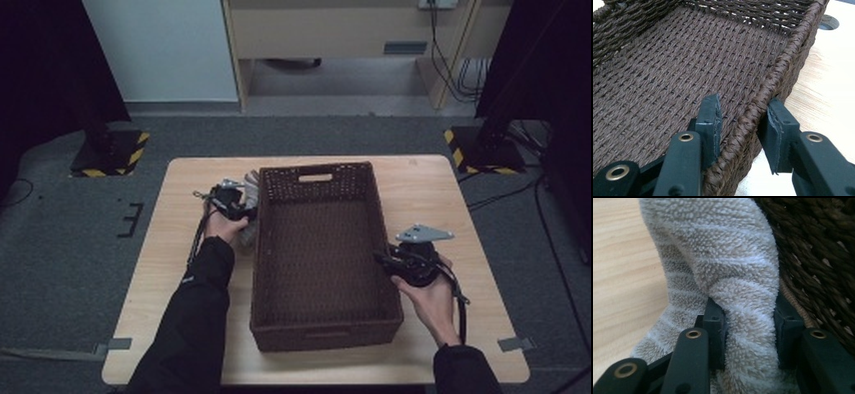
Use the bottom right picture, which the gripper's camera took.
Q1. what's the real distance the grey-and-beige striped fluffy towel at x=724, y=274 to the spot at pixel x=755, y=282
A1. 1.6 cm

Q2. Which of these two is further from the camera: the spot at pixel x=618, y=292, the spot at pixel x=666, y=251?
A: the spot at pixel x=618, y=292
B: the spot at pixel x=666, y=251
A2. A

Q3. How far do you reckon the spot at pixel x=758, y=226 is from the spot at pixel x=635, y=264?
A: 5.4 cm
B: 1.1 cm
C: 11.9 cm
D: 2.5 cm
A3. C

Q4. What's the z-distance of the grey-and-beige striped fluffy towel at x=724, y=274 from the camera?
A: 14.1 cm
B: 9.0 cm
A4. B

